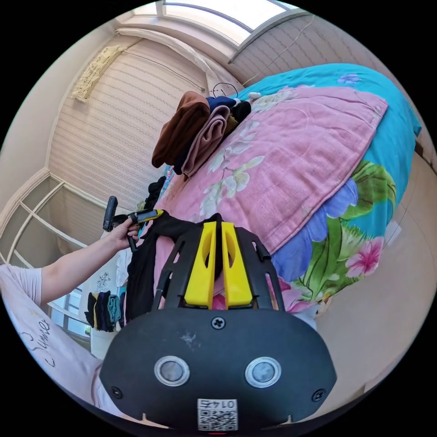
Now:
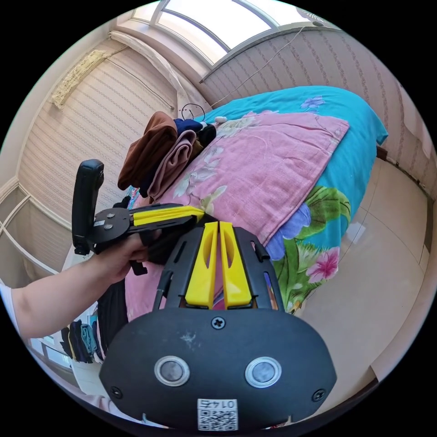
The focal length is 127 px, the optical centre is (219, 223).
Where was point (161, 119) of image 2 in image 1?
[192, 97]
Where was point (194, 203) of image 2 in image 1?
[228, 176]
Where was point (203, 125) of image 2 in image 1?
[237, 101]
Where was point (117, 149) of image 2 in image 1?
[151, 133]
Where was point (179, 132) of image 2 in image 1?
[211, 108]
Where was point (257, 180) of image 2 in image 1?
[299, 150]
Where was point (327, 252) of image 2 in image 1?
[371, 241]
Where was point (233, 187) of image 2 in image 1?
[272, 157]
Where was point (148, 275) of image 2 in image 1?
hidden
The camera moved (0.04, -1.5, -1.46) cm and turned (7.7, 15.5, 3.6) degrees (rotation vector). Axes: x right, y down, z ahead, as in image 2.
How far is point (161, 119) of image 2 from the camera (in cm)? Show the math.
Same point in image 1: (192, 97)
Lens distortion: too large to triangulate
Estimated depth ≈ 32.5 cm
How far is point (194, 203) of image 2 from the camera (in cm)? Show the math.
Same point in image 1: (228, 176)
Lens distortion: small
Without the rotation = (228, 176) rotated by (-7.7, -15.5, -3.6) degrees = (191, 195)
Shift in y = 195 − 203 = -8 px, too small to triangulate
Estimated depth ≈ 25.3 cm
